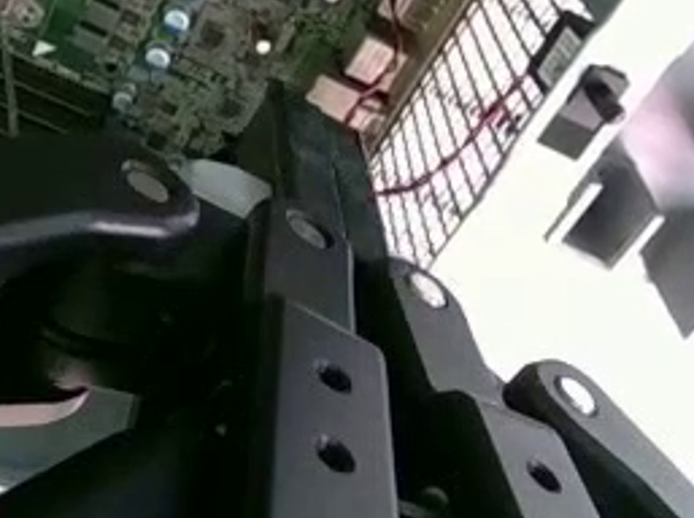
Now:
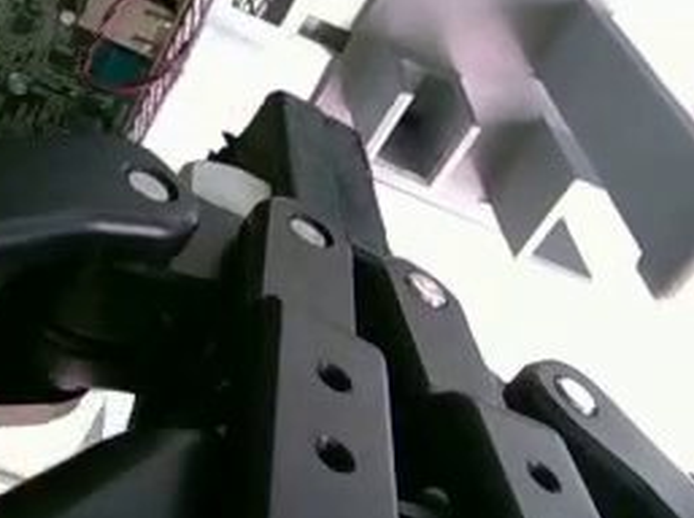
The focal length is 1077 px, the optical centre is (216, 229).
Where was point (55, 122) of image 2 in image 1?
hidden
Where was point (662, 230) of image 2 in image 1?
out of view
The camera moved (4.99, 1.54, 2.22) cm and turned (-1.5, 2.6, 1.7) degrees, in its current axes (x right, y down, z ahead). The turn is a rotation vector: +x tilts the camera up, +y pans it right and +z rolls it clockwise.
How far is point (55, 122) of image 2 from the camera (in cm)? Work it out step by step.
Match in image 1: hidden, so can't triangulate
Estimated depth ≈ 37.0 cm
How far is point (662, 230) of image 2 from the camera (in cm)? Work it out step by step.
Match in image 1: out of view, so can't triangulate
Estimated depth ≈ 27.1 cm
